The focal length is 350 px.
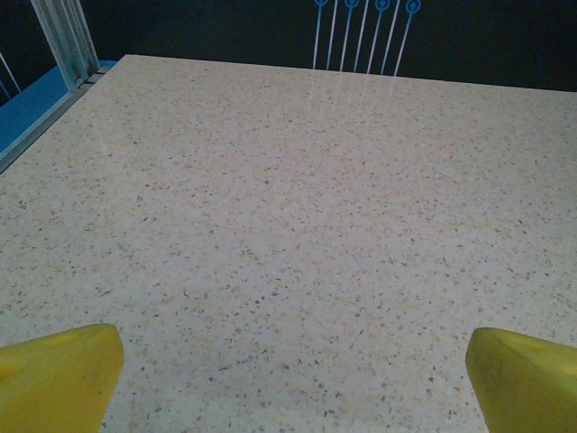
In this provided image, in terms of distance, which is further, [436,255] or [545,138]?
[545,138]

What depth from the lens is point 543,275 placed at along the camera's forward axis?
0.246 meters

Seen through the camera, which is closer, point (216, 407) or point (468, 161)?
point (216, 407)

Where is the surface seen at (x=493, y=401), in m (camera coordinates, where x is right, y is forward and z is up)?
(0.049, 0.082, -0.044)

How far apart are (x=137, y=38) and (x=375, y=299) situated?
1.494 ft

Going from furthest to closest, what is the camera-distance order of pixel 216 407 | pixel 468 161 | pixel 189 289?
1. pixel 468 161
2. pixel 189 289
3. pixel 216 407

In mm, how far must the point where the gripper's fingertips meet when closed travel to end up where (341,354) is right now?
118

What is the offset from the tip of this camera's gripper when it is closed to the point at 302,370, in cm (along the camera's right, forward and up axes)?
(0.6, 9.8, -5.0)

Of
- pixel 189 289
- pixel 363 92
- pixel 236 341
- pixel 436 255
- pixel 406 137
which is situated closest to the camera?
pixel 236 341

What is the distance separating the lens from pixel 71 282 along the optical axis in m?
0.221

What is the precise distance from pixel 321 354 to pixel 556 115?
1.398 feet

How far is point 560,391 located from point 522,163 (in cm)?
34.4

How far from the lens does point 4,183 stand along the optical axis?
28.1 centimetres

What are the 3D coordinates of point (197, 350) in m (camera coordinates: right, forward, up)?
(-0.051, 0.195, -0.075)

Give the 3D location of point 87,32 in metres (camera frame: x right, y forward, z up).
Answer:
(-0.266, 0.459, 0.243)

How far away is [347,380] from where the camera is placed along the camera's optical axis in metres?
0.188

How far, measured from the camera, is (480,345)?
8.7 centimetres

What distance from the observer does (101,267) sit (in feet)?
0.756

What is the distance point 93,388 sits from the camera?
8.2 cm

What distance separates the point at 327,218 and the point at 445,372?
130 mm

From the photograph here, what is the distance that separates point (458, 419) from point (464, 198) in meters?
0.184

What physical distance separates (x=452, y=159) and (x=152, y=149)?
0.286 meters

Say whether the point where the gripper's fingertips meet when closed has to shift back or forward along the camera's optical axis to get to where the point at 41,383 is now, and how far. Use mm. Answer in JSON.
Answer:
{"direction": "back", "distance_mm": 27}

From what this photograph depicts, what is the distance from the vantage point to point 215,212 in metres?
0.272

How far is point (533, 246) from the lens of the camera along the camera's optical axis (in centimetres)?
26.5

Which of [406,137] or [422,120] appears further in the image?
[422,120]

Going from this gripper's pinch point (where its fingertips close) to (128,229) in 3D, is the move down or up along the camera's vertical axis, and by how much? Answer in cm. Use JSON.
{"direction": "up", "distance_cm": 2.4}
